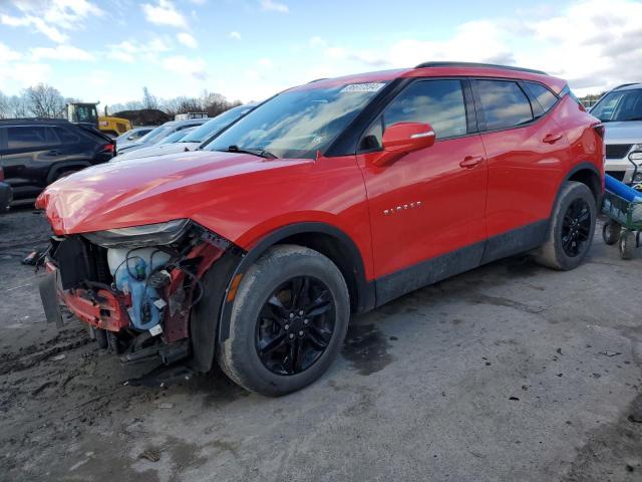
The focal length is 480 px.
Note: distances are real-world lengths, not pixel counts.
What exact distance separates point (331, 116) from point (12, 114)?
271 ft

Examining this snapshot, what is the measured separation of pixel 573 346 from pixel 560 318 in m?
0.47

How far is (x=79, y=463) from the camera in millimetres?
2270

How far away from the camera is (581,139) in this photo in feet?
14.4

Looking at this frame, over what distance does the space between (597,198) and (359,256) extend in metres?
3.21

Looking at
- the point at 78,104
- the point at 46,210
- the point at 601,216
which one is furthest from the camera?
the point at 78,104

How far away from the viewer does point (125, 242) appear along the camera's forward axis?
7.47 ft

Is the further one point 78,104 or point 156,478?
point 78,104

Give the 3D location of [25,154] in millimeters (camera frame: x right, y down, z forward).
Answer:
(-6024, -1769, 9758)

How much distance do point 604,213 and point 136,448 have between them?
522cm

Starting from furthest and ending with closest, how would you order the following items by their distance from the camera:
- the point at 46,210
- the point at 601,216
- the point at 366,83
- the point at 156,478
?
the point at 601,216
the point at 366,83
the point at 46,210
the point at 156,478

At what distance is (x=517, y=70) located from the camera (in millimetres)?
4238

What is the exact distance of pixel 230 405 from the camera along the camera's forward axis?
2.71m

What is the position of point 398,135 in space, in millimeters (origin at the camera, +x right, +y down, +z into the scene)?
(462, -629, 2842)

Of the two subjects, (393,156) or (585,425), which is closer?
(585,425)

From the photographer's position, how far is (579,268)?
4738mm

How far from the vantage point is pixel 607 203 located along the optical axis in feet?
17.4

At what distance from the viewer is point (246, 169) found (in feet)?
8.71

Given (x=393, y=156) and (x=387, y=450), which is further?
(x=393, y=156)

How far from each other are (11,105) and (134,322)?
8553cm

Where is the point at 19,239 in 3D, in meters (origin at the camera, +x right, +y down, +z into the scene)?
(-4.54, -0.02, 7.21)

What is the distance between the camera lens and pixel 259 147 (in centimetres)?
329

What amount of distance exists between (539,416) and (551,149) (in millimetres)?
2514
